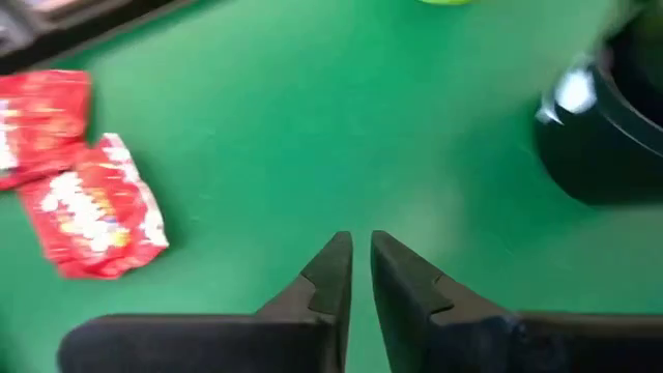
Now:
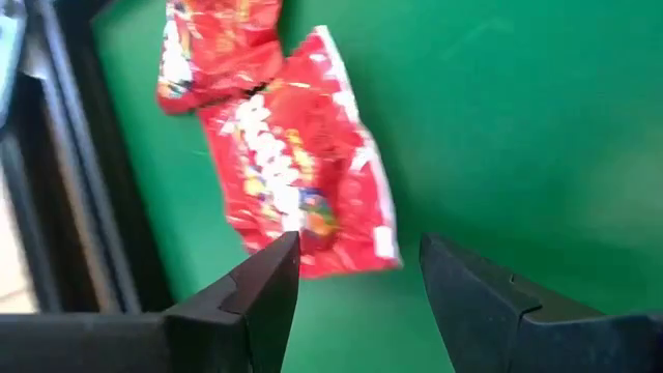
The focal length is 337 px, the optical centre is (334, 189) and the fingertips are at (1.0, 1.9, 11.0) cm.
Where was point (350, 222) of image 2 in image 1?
[139, 234]
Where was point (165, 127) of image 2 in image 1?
out of view
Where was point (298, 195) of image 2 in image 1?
[104, 225]
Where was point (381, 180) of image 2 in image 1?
[154, 207]
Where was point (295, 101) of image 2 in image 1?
[98, 172]
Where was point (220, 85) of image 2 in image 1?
[38, 169]
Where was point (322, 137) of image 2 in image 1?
[118, 190]
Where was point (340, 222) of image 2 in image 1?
[133, 236]
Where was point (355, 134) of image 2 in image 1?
[138, 186]
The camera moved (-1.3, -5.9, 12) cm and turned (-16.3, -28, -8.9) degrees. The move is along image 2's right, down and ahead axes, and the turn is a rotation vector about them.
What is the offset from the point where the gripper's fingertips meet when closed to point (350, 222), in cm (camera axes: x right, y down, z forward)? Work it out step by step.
In image 1: (139, 234)
Lens distortion: small
With the camera's turn undone = (139, 234) rotated by (16.3, 28, 8.9) degrees = (324, 121)
Parallax in y = 121 - 222 = -101 px
Pixels from centre = 121 - 189 = -68 px
Depth = (focal length × move down - pixels from centre × move ahead) / parallax = (337 × (-5.9) - (-68) × 12) / (-101) = (-1988.3 - (-816)) / (-101) = -1172.3 / (-101) = 11.6 cm
Right of the camera = (x - centre x) × depth / focal length = (350 - 334) × 11.6 / 337 = 0.6 cm
Down from the camera = (y - centre y) × depth / focal length = (222 - 189) × 11.6 / 337 = 1.1 cm
Offset = (right, down, depth) - fingertips = (0.6, 1.1, 11.6) - (1.0, 1.9, 11.0) = (-0.4, -0.8, 0.6) cm
Between the fingers? maybe
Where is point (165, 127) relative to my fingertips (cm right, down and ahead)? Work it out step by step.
In image 1: out of view, so can't triangulate
Depth ≈ 16.3 cm
Right of the camera = (x - centre x) × depth / focal length = (165 - 334) × 16.3 / 337 = -8.2 cm
Down from the camera = (y - centre y) × depth / focal length = (127 - 189) × 16.3 / 337 = -3.0 cm
Offset = (right, down, depth) - fingertips = (-8.2, -3.0, 16.3) - (1.0, 1.9, 11.0) = (-9.2, -4.9, 5.3) cm
Between the fingers? no
